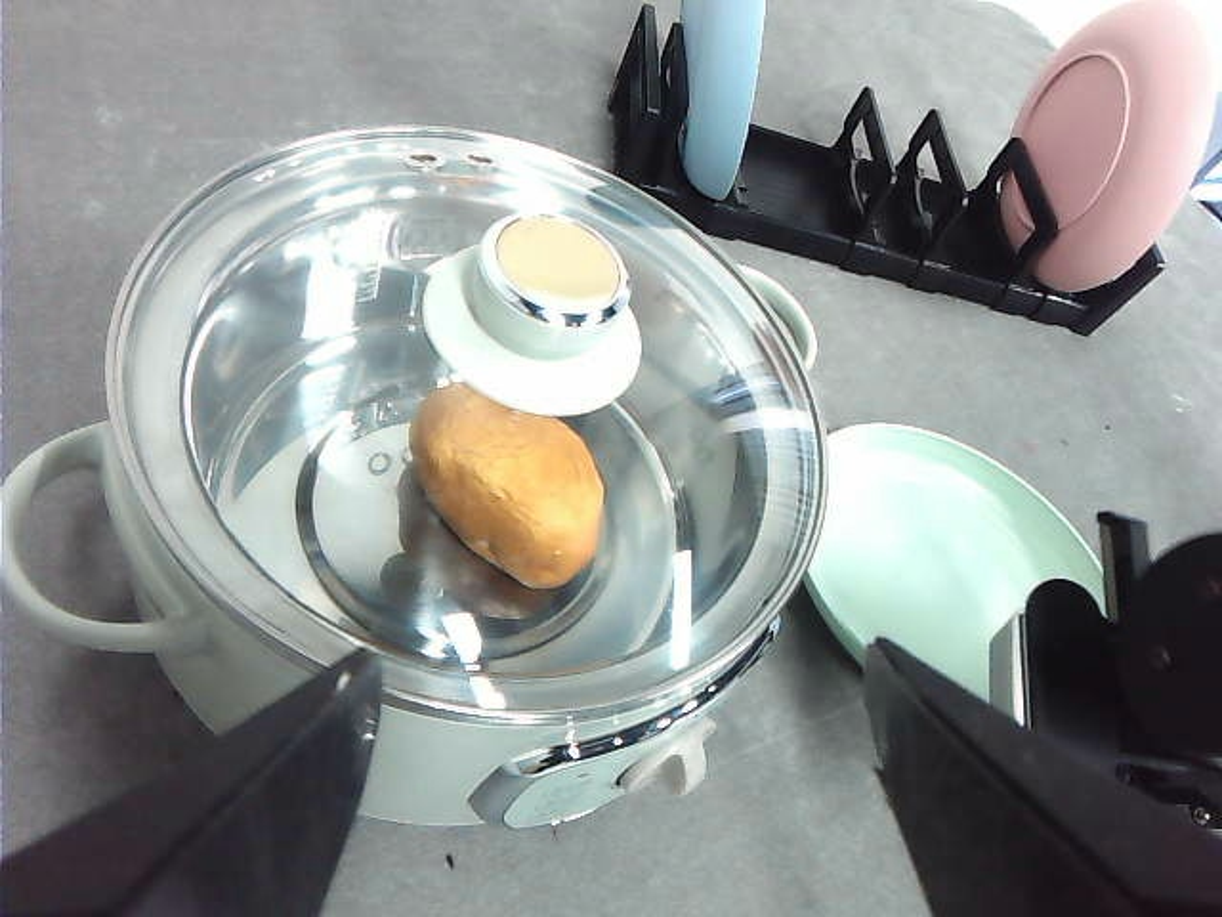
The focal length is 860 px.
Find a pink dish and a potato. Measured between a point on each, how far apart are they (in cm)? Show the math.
Pink dish: pixel (1108, 134), depth ≈ 59.6 cm
Potato: pixel (506, 484), depth ≈ 32.6 cm
Offset in the image plane ≈ 43.8 cm
Depth offset = 59.6 - 32.6 = 27.0 cm
Total distance = √(offset in the image plane² + depth offset²) = √(43.8² + 27.0²) = 51.5 cm
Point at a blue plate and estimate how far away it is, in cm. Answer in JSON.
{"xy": [724, 86], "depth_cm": 49.2}
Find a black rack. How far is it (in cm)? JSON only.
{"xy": [860, 201], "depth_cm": 65.8}
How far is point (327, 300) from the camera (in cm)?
35.1
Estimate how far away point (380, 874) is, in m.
0.331
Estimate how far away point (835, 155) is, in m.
0.696
